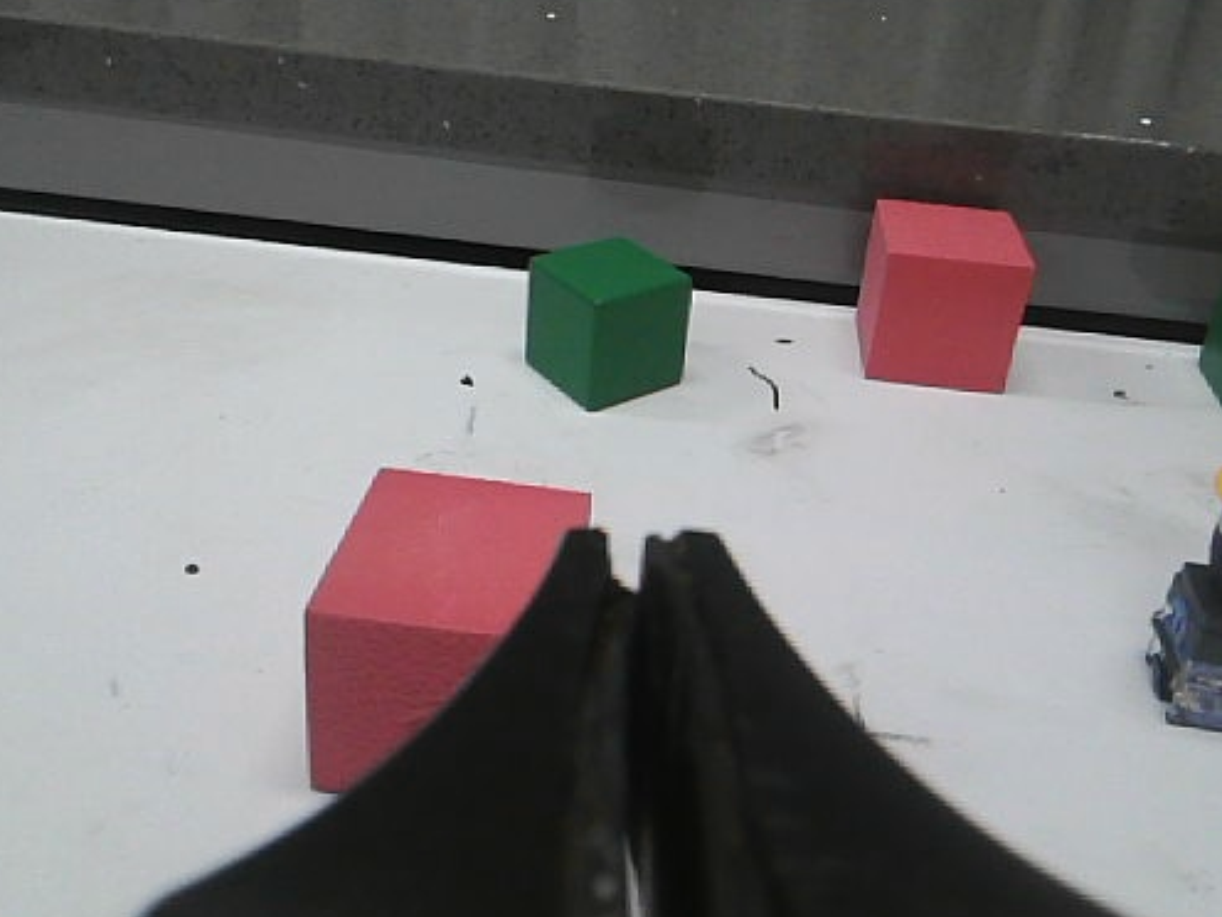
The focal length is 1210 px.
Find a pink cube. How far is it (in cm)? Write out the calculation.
Location: (434, 619)
Opposite edges: (305, 739), (495, 481)
Size in pixels = √((495 - 305)² + (739 - 481)²) = 320 px
Actual size ≈ 7.9 cm
Distance from the camera = focal length · actual size / size in pixels = 1210 · 7.9 / 320 = 29.9 cm
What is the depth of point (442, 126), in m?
0.566
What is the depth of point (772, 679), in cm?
9.1
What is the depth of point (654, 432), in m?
0.470
